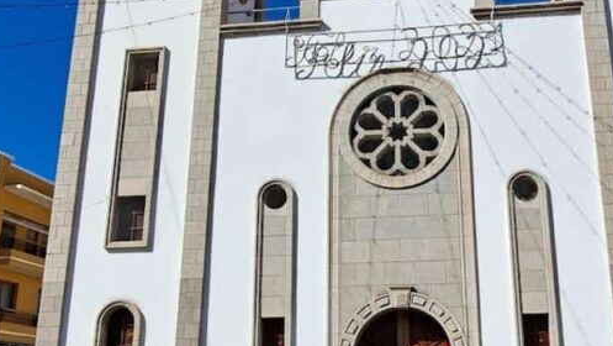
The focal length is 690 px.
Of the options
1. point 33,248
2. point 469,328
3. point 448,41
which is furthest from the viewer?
point 33,248

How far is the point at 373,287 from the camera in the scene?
614 inches

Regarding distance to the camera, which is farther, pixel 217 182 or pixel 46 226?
pixel 46 226

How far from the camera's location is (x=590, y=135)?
1579cm

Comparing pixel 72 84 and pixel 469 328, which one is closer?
pixel 469 328

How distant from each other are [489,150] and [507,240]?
2296 millimetres

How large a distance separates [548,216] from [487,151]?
214 centimetres

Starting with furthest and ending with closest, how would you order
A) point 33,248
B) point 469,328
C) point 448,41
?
point 33,248
point 448,41
point 469,328

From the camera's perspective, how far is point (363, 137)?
56.0 ft

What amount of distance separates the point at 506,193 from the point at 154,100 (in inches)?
364

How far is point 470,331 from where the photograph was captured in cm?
1474

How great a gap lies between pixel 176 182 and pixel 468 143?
718 cm

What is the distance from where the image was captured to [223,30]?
18.9 m

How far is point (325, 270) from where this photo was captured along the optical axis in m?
16.0

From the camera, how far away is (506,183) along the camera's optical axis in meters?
15.8

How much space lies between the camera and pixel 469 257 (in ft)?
50.1

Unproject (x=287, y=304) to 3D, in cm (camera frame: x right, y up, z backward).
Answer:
(-39, -299, -1576)

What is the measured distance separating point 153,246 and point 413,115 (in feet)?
23.1

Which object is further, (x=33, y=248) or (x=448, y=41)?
(x=33, y=248)

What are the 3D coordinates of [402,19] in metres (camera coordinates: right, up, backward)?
(2.51, 3.94, -17.92)

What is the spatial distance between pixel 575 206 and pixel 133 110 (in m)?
11.3

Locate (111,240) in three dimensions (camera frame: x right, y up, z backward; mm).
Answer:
(-4674, -1656, -17389)

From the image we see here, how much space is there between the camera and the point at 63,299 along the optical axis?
17.0 meters
